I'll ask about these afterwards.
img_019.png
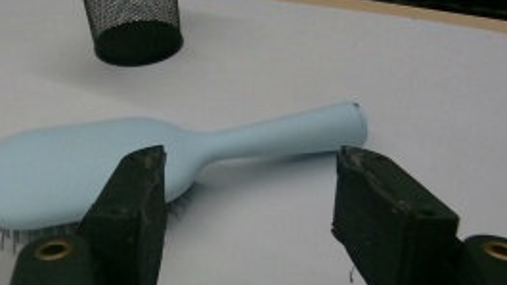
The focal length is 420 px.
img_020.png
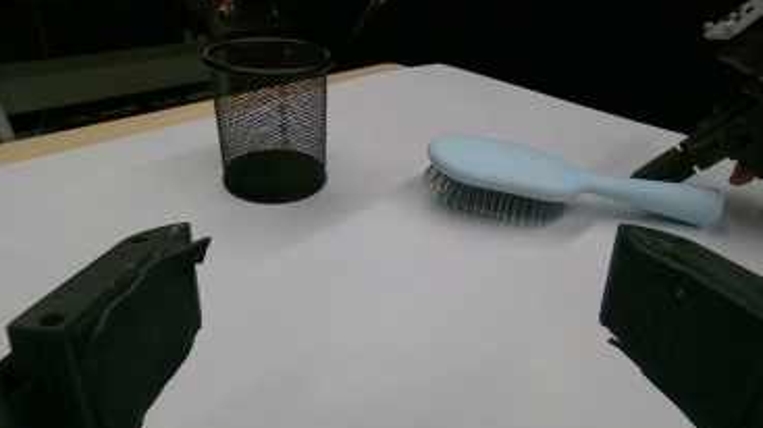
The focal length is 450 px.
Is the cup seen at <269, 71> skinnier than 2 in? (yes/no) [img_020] no
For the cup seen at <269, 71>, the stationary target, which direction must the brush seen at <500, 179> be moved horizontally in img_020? left
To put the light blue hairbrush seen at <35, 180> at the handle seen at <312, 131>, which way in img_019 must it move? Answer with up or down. up
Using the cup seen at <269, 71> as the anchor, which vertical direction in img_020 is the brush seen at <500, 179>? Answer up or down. down
